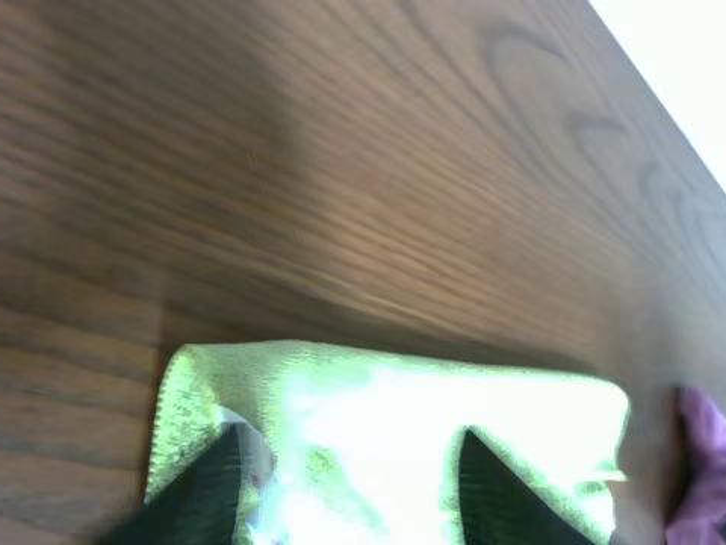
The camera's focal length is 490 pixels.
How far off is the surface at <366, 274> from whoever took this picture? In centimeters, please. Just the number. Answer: 20.3
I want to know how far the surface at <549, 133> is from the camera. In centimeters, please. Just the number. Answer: 31.5
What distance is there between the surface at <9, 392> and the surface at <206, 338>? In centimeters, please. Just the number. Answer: 5.4
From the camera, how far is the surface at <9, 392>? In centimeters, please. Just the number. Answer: 11.9
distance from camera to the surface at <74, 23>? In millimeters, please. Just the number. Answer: 130
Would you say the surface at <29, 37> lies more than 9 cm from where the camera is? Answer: yes
